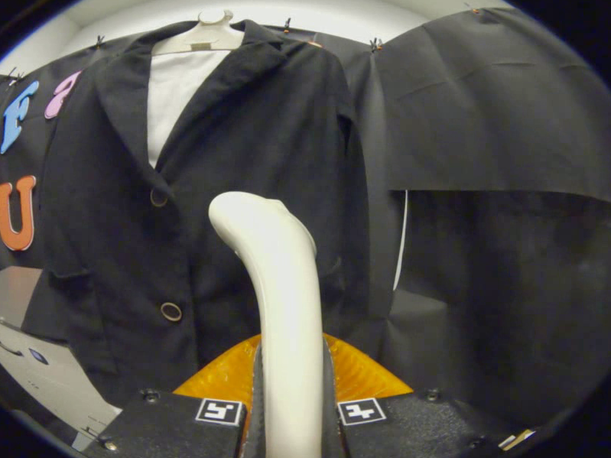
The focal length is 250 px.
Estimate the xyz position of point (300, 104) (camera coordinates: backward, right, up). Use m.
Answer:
(-0.243, -0.005, 0.160)

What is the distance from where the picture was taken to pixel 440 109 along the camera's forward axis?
53.2 cm

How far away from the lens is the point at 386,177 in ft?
2.599

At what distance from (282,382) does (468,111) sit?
27.50 inches

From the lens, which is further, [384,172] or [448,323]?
[384,172]

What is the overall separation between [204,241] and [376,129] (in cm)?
82.9

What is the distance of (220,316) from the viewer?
209 millimetres

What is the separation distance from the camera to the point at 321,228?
24.3cm

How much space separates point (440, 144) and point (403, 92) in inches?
11.72

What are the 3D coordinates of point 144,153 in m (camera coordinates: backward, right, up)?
(-0.178, -0.144, 0.081)

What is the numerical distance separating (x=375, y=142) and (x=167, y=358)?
904mm

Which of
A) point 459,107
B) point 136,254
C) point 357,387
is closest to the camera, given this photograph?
point 357,387

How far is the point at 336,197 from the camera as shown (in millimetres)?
254

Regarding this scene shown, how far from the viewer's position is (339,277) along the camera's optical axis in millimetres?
245

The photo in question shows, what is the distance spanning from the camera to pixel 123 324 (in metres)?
0.180

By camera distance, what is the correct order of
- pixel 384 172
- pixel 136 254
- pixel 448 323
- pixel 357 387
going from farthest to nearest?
pixel 384 172, pixel 448 323, pixel 136 254, pixel 357 387

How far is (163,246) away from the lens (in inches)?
7.74

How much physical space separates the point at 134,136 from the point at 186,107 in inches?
2.45

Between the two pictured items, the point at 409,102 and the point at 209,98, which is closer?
the point at 209,98

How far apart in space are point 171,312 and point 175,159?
16.7 centimetres

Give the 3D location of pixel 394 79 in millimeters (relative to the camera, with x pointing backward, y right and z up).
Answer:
(-689, 330, 626)

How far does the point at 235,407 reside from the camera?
0.059 metres
